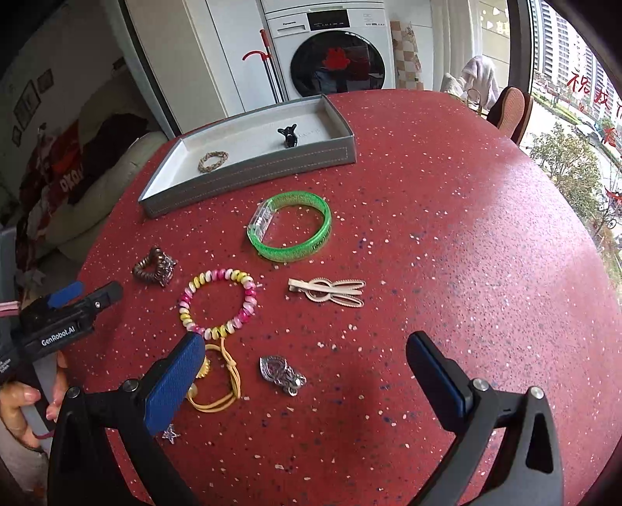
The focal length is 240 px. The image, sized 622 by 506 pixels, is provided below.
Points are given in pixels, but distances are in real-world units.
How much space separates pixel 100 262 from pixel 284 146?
1.112ft

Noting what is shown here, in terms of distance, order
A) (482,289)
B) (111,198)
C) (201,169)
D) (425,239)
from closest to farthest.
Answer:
1. (482,289)
2. (425,239)
3. (201,169)
4. (111,198)

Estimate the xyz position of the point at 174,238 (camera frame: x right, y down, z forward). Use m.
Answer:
(-0.152, -0.032, 0.251)

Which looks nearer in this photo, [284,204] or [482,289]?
[482,289]

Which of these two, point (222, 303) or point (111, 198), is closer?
point (222, 303)

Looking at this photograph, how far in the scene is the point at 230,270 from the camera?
0.19 metres

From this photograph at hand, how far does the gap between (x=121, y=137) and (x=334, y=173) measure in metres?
1.34

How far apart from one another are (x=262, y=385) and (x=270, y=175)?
0.724 ft

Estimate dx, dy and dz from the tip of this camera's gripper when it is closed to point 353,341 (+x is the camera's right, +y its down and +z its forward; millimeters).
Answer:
(31, 13, 20)

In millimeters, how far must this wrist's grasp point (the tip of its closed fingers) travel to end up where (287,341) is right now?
35

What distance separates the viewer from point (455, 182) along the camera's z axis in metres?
0.21

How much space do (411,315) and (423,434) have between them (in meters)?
0.08

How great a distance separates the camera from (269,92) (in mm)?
1058

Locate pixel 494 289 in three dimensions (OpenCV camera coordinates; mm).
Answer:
(148, 18, 142)

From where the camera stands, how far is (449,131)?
279 millimetres

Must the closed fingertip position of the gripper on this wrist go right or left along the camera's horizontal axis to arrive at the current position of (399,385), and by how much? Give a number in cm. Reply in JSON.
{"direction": "right", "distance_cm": 5.8}

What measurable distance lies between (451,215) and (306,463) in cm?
23.0

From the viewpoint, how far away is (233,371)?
0.14 meters

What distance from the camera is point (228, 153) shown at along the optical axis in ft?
1.12

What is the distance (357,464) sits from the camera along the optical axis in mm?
103

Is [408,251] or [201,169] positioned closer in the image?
[408,251]

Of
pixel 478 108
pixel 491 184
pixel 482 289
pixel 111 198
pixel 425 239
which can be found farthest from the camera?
pixel 111 198

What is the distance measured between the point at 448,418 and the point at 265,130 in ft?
1.42

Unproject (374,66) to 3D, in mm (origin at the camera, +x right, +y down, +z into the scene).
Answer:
(368, -1039, 882)

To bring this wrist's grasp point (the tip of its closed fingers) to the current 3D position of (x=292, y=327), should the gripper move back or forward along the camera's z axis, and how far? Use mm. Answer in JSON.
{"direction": "forward", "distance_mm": 34}

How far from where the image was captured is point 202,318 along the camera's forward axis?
0.595 feet

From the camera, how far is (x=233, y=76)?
955mm
